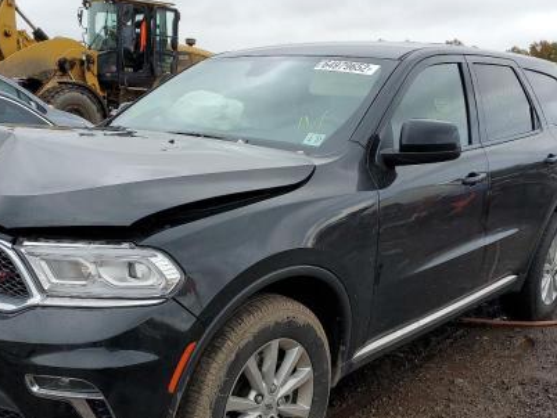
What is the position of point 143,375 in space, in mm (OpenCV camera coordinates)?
(-409, 506, 2085)

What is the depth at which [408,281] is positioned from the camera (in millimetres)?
3216

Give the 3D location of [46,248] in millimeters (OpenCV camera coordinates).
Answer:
(-718, 122, 2137)

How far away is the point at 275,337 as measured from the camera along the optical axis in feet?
8.19

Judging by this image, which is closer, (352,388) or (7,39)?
(352,388)

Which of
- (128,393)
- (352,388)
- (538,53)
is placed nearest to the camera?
(128,393)

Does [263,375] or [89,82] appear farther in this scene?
[89,82]

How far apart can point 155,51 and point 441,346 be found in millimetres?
12173

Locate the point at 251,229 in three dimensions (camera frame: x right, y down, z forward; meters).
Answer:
(-0.09, 0.07, 2.41)

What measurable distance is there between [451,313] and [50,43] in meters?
12.1

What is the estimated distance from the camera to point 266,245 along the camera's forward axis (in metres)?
2.43

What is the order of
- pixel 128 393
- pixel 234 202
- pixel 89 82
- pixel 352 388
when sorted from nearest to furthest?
1. pixel 128 393
2. pixel 234 202
3. pixel 352 388
4. pixel 89 82

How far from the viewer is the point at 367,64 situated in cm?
342

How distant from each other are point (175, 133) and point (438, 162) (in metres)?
1.24

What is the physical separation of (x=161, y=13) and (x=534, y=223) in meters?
12.4

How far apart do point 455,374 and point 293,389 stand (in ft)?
5.80

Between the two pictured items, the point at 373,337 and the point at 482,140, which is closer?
the point at 373,337

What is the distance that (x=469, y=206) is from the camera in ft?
11.9

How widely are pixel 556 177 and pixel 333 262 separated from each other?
8.18 ft

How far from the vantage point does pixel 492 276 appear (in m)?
4.12

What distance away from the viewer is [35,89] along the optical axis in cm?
1331

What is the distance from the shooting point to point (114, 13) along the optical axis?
14877mm

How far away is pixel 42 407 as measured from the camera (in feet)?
6.81
